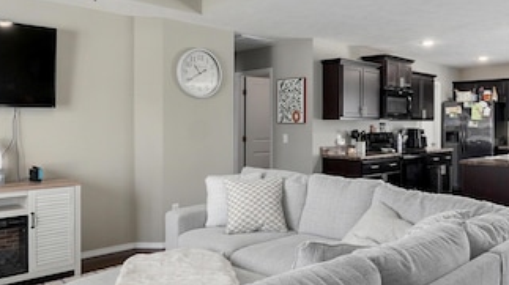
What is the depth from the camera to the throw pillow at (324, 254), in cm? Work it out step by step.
Edge pixels: (294, 264), (363, 247)
Actual size across the view: about 25.4 cm
Apparent size = sqrt((363 - 294)^2 + (264 - 247)^2) = 71 px
Focal length: about 450 px
Distance from the camera = focal length * actual size / apparent size = 450 * 25.4 / 71 = 161.0 cm
